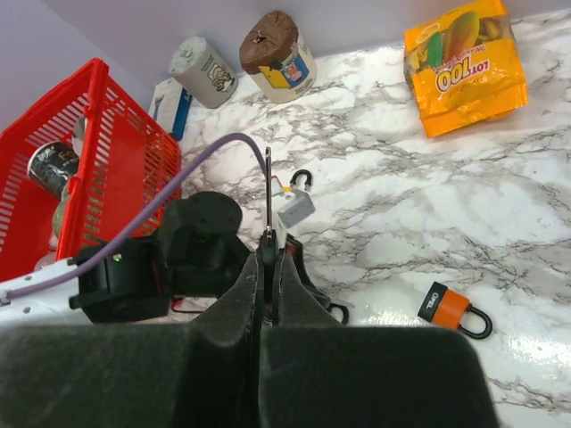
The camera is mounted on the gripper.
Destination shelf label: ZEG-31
<question>Depth order question: does the orange snack bag at pixel x=464, y=67 come after the brown-topped cup at pixel x=278, y=55 going away from the camera? True or false?</question>
<answer>false</answer>
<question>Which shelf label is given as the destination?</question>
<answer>ZEG-31</answer>
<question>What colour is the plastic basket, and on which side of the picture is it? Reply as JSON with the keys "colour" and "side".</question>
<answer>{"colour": "red", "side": "left"}</answer>
<question>Compute the depth of the spot at pixel x=101, y=319 in camera coordinates. Measure in centimetres. Just the number.</question>
<answer>31.9</answer>
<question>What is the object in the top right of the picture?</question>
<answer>It is an orange snack bag with a picture of fruit on it.</answer>
<question>Which is farther out, the small silver padlock at pixel x=296, y=207 or the grey can at pixel x=203, y=71?</question>
<answer>grey can</answer>
<question>Tell me which of the spot at pixel x=461, y=259 and the spot at pixel x=271, y=238 sits nearer to the lens.</question>
<answer>spot at pixel x=271, y=238</answer>
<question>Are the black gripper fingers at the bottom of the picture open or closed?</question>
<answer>The gripper fingers are closed, or very nearly so.</answer>
